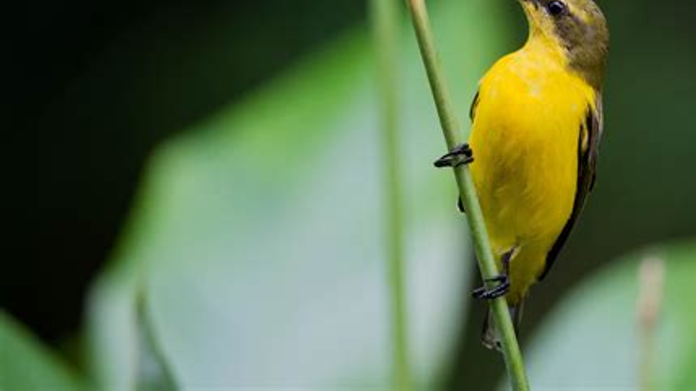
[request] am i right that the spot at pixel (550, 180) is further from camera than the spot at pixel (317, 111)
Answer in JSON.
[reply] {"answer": false}
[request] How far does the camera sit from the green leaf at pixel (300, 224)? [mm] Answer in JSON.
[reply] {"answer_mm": 817}
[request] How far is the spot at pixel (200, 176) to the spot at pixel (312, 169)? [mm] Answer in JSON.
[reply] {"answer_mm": 52}
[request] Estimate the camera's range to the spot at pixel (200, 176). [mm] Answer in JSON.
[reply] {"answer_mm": 844}
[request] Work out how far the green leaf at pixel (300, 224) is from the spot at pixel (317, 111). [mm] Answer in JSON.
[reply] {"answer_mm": 62}
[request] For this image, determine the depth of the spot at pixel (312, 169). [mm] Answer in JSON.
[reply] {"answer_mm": 839}
